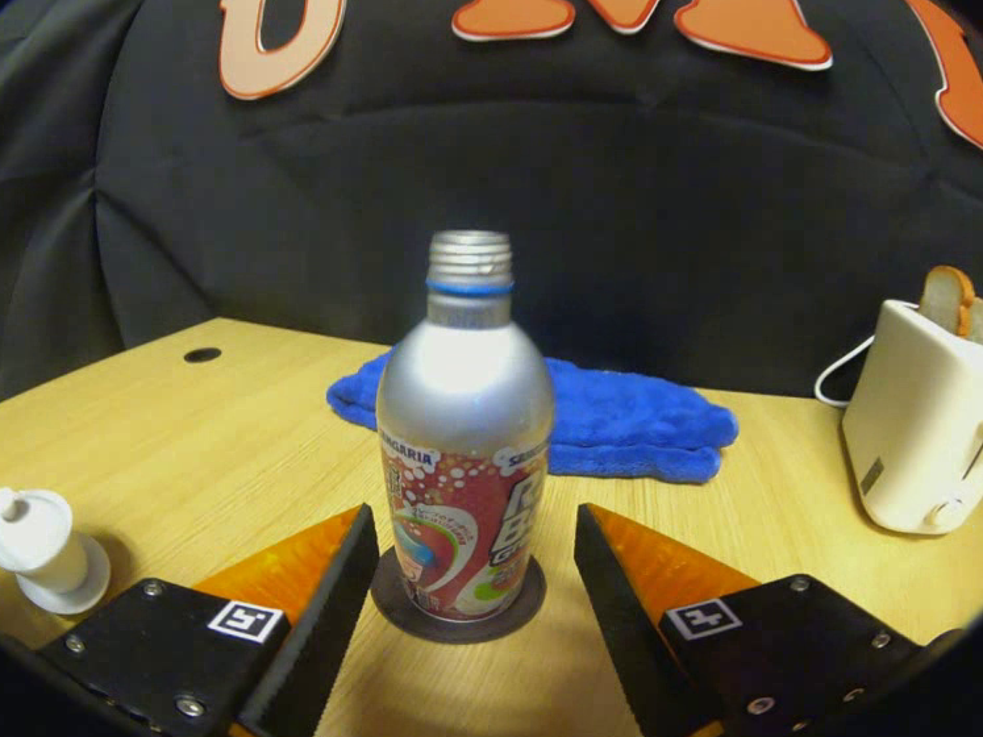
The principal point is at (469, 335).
Express the location of the bottle relative to the camera as a 3D vector in centimetres, with the axes being x right, y down, z forward.
-0.2, 2.1, 11.0
